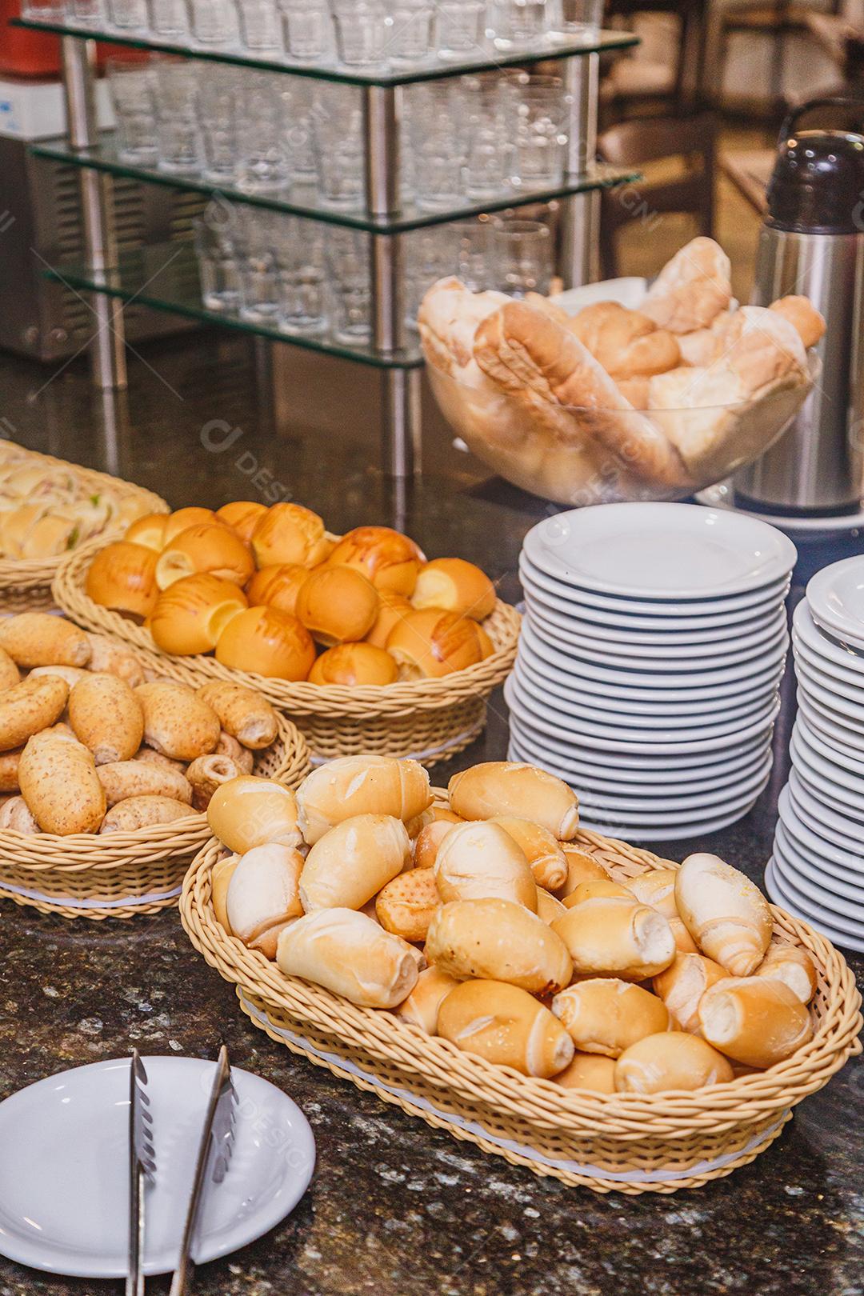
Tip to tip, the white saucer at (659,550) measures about 0.2 m.
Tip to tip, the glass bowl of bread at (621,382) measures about 0.3 m.
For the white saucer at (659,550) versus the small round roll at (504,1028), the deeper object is the white saucer.
